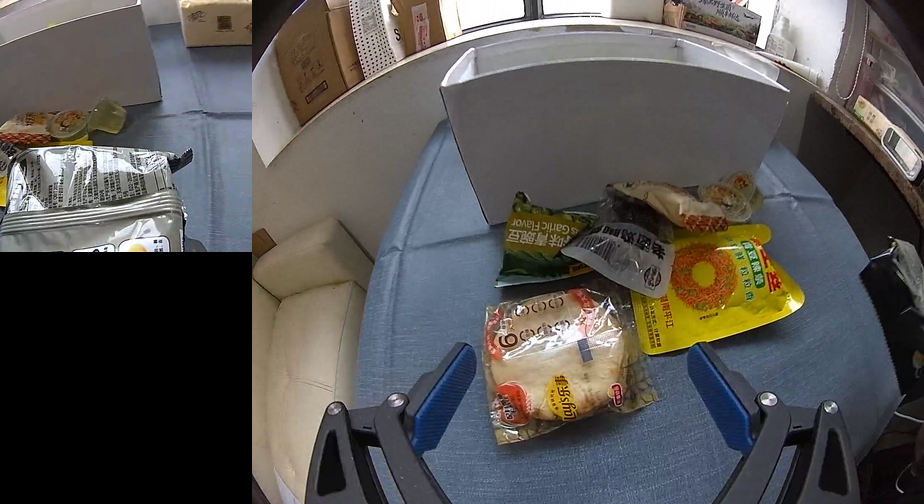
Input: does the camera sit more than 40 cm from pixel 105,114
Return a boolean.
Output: false
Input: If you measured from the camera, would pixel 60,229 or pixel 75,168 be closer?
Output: Pixel 60,229 is nearer.
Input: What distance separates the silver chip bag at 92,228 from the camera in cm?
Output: That's 8.2 cm.
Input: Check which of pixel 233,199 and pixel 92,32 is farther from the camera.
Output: Pixel 92,32, by depth.
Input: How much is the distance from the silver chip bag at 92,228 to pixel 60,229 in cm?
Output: Roughly 1.2 cm in a straight line.
